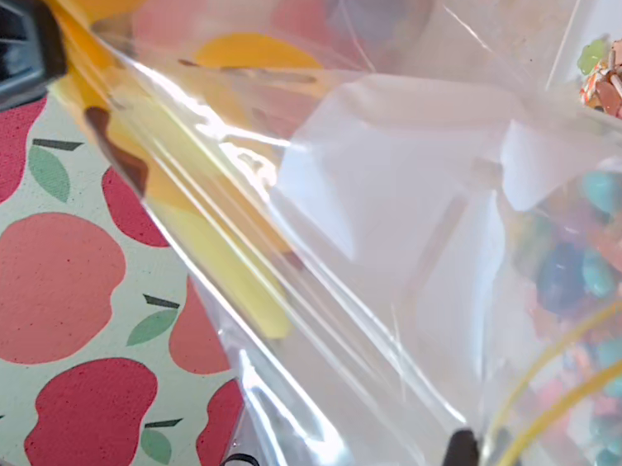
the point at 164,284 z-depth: 0.839 m.
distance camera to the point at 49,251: 0.796 m.
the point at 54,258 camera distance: 0.800 m.
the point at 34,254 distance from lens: 0.793 m.
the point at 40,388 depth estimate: 0.865 m.
